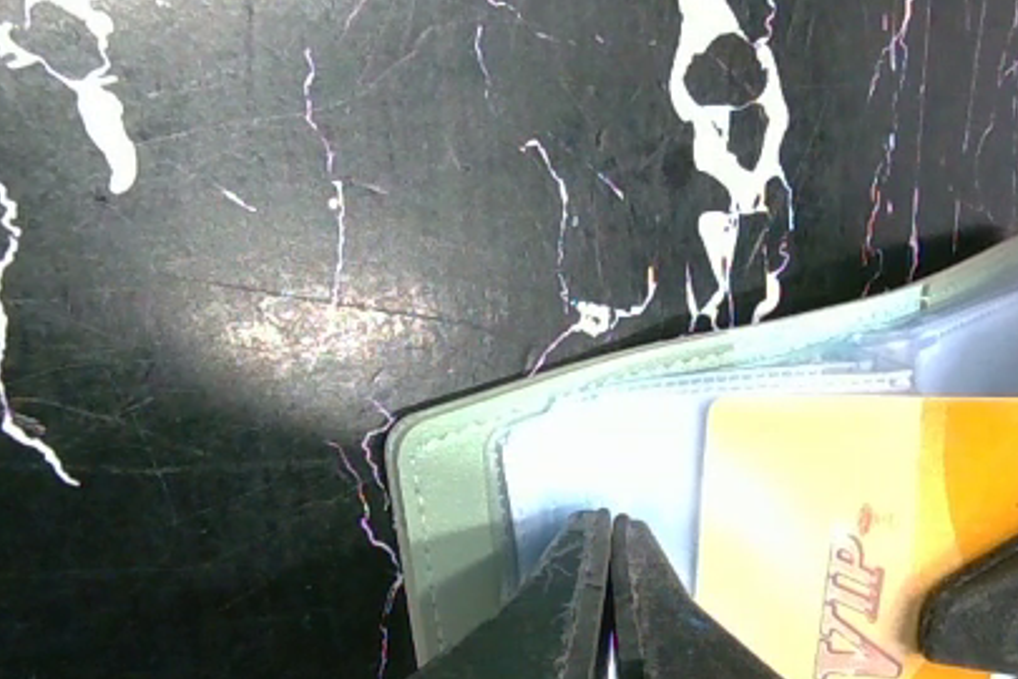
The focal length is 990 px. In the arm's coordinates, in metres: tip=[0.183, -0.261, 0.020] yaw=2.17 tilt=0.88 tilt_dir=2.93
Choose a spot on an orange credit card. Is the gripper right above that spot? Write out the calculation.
Orange credit card: pixel (843, 501)
Spot straight below the gripper: (576, 525)
Offset right in the picture ≈ 0.033 m
Offset up in the picture ≈ 0.003 m
Picture right, in the arm's axes = (cos(yaw), sin(yaw)) = (cos(2.17), sin(2.17)) = (-0.564, 0.826)
Picture up, in the arm's axes = (-sin(yaw), cos(yaw)) = (-0.826, -0.564)
Move = offset right × picture right + offset up × picture up = 0.033 × (-0.564, 0.826) + 0.003 × (-0.826, -0.564) = (-0.021, 0.026) m
Goal = tip + move = (0.183, -0.261) + (-0.021, 0.026) = (0.162, -0.235) m
Length of the move = √((-0.021)² + 0.026²) = 0.033 m
Lined up (within 0.02 m)? 0.033 ≥ 0.02, so no
